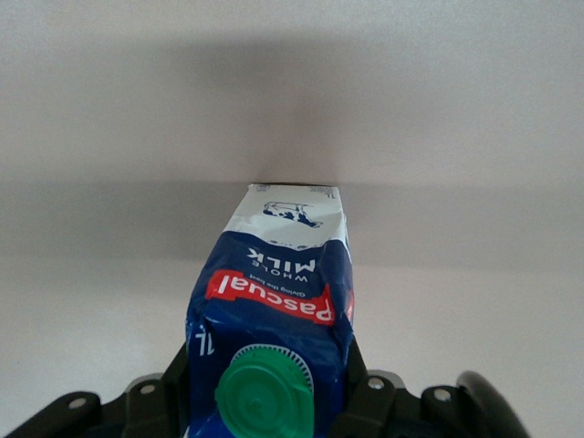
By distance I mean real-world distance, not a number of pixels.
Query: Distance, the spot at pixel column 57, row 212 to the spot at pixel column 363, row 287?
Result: 11.7 in
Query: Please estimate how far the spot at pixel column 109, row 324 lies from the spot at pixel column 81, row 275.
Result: 2.7 in
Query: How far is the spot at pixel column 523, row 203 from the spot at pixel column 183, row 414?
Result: 11.2 in
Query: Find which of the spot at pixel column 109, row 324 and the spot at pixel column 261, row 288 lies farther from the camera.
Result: the spot at pixel column 109, row 324
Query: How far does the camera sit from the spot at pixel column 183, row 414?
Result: 4.9 in
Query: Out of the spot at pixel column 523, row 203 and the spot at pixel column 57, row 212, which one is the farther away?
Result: the spot at pixel column 57, row 212
